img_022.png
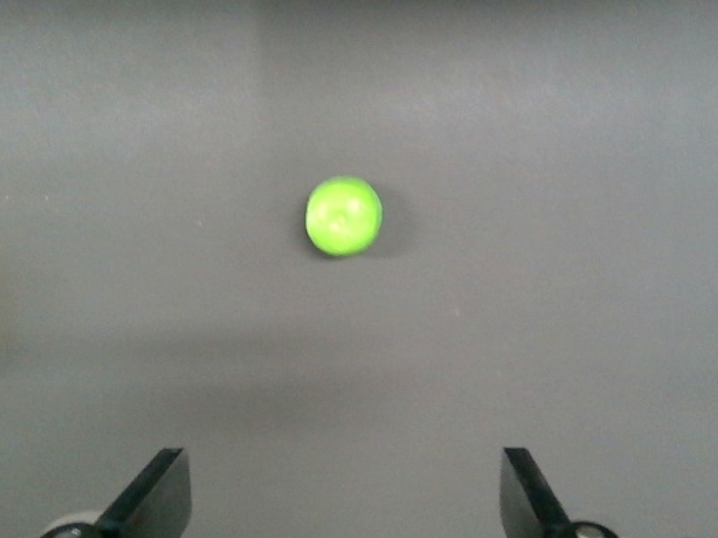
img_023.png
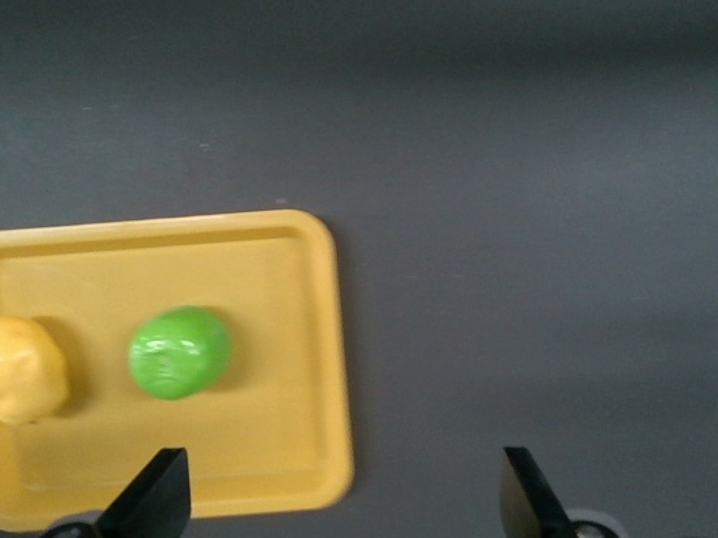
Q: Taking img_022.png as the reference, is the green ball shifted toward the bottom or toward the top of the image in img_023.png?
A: toward the bottom
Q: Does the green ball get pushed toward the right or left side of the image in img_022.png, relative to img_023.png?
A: right
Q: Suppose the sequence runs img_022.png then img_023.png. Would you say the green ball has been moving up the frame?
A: no
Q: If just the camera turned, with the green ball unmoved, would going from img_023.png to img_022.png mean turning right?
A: no
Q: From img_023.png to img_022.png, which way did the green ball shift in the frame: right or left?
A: right
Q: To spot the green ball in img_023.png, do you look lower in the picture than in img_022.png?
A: yes
